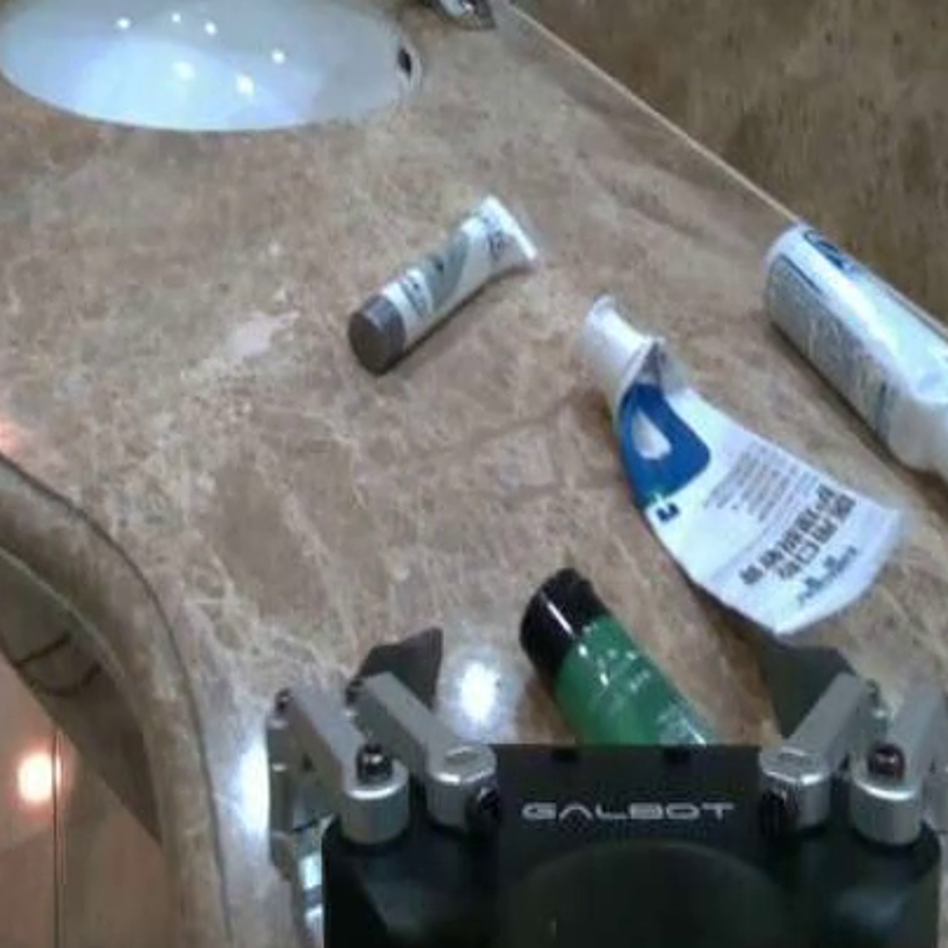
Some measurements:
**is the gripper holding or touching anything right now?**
It doesn't appear to be holding anything; its fingers are open.

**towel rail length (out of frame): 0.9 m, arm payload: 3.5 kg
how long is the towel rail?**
0.9 m

**What's the minimum gripper opening that fits around the black cap at (x=559, y=618)? Answer in a sentence.**
The true width of the black cap at (x=559, y=618) is 1.7 cm.

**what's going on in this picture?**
A robot gripper is over a brown marbled counter with several tubes and containers scattered near a white sink.

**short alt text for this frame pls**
Gripper above toiletries on a bathroom counter

